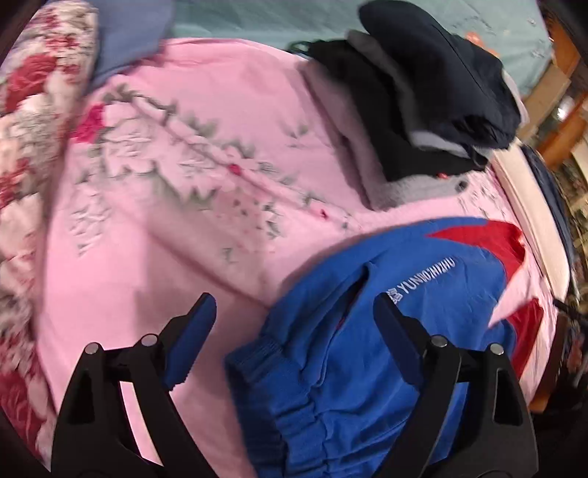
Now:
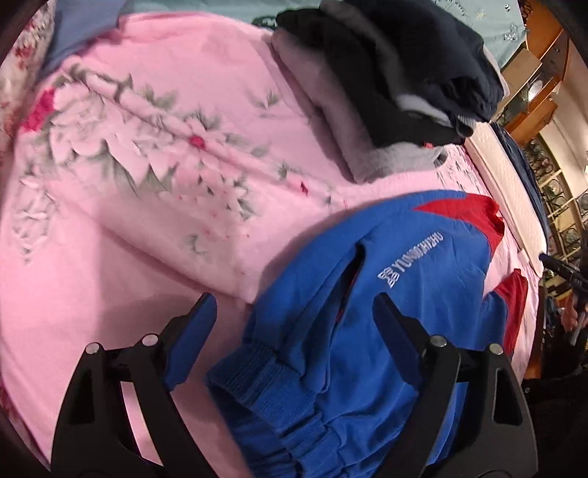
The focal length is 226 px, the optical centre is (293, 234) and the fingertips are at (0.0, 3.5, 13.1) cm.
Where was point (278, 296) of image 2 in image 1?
[291, 302]
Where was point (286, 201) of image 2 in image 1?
[308, 225]
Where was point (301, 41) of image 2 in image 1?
[330, 73]
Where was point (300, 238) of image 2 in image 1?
[317, 256]
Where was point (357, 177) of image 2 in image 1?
[373, 205]
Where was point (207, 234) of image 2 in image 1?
[239, 248]
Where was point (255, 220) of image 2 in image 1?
[280, 239]
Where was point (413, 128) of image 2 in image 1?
[426, 162]
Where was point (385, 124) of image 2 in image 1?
[397, 160]
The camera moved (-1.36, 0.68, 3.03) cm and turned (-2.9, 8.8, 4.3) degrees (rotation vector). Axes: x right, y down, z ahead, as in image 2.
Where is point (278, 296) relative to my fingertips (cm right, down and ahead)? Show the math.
Same point in image 1: (291, 302)
Lens distortion: small
Without the rotation = (291, 302) rotated by (2.9, -8.8, -4.3) degrees = (261, 292)
Parallax in x = 261 - 278 = -17 px
Pixels from centre = 261 - 293 = -32 px
Depth = (focal length · move right - pixels from centre · move ahead) / parallax = (226 · (-1.36) - (-32) · 3.03) / (-17) = (-307.36 - (-96.96)) / (-17) = -210.4 / (-17) = 12.4 cm
Right of the camera = (x - centre x) · depth / focal length = (278 - 293) · 12.4 / 226 = -0.8 cm
Down from the camera = (y - centre y) · depth / focal length = (296 - 234) · 12.4 / 226 = 3.4 cm
Offset = (right, down, depth) - fingertips = (-0.8, 3.4, 12.4) - (0.0, 3.5, 13.1) = (-0.8, -0.1, -0.7) cm
Between the fingers? yes
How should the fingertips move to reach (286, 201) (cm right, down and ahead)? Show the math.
Same point in image 1: (308, 225)
Lens distortion: small
Without the rotation = (308, 225) rotated by (2.9, -8.8, -4.3) degrees = (272, 214)
Parallax in x = 272 - 286 = -14 px
Pixels from centre = 272 - 293 = -21 px
Depth = (focal length · move right - pixels from centre · move ahead) / parallax = (226 · (-1.36) - (-21) · 3.03) / (-14) = (-307.36 - (-63.63)) / (-14) = -243.73 / (-14) = 17.4 cm
Right of the camera = (x - centre x) · depth / focal length = (286 - 293) · 17.4 / 226 = -0.5 cm
Down from the camera = (y - centre y) · depth / focal length = (201 - 234) · 17.4 / 226 = -2.5 cm
Offset = (right, down, depth) - fingertips = (-0.5, -2.5, 17.4) - (0.0, 3.5, 13.1) = (-0.5, -6.0, 4.3) cm
Between the fingers? no
